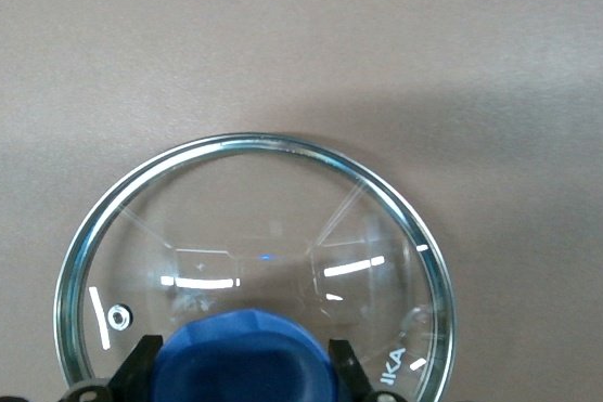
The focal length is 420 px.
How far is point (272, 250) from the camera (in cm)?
18.8
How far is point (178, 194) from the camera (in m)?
0.187
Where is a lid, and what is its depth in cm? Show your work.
Location: (274, 224)
Edge pixels: (67, 251), (449, 280)
Size in the image = sqrt((449 - 67)^2 + (280 - 251)^2) = 383 px
Physical size: about 16.2 cm
Depth = focal length * physical size / size in the image = 420 * 16.2 / 383 = 17.8 cm
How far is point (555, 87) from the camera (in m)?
0.177
